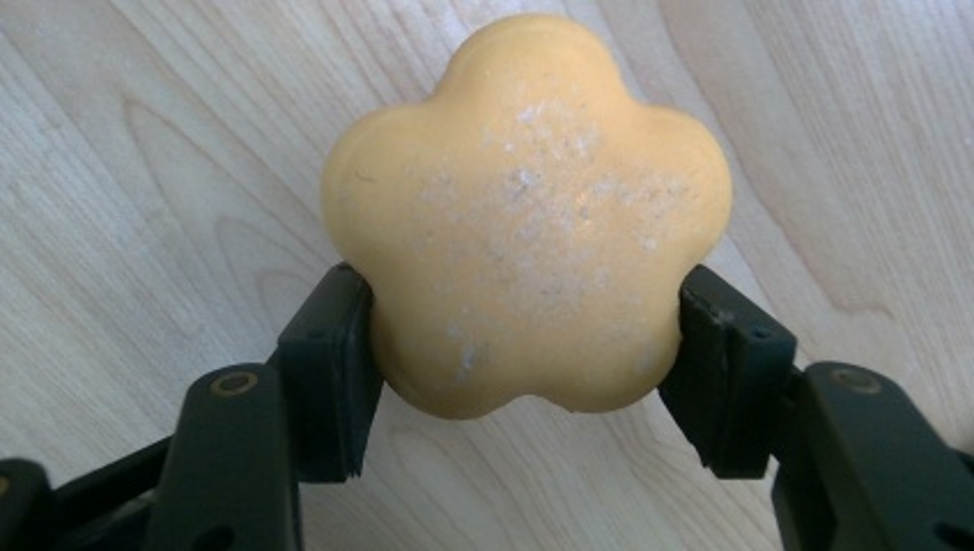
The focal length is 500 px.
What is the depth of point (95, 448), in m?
0.121
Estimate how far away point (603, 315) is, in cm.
7.1
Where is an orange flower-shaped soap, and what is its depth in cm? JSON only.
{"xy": [524, 193], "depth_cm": 6.6}
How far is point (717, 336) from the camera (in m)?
0.071
